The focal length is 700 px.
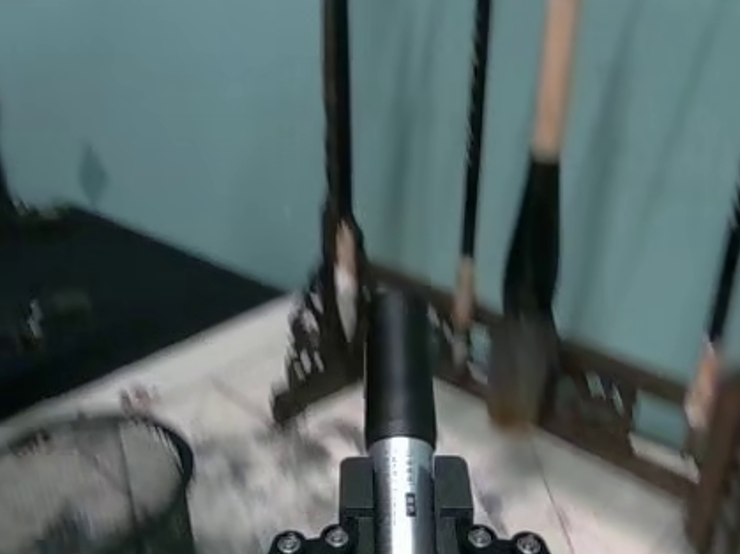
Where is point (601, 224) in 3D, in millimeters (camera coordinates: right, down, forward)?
(144, -33, 430)

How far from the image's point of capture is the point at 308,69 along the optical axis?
1.764 ft

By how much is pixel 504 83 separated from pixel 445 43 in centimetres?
4.9

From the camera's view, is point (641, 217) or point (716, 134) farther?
point (641, 217)

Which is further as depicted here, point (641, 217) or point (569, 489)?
point (641, 217)

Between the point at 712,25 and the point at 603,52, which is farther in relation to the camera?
the point at 603,52

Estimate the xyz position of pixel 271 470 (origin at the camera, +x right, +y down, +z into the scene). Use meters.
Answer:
(-0.060, 0.118, 0.426)

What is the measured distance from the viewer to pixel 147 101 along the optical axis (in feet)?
2.307

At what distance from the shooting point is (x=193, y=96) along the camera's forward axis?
646 millimetres

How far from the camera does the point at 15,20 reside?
32.59 inches

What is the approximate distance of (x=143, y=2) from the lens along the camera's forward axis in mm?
642

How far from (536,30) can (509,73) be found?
1.22 inches

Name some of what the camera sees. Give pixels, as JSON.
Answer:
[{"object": "marker", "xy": [403, 366]}]

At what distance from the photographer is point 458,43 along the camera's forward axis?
444 mm

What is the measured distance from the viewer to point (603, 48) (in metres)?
0.390

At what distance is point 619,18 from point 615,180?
9.3 centimetres

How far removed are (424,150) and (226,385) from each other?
217mm

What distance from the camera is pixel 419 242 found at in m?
0.527
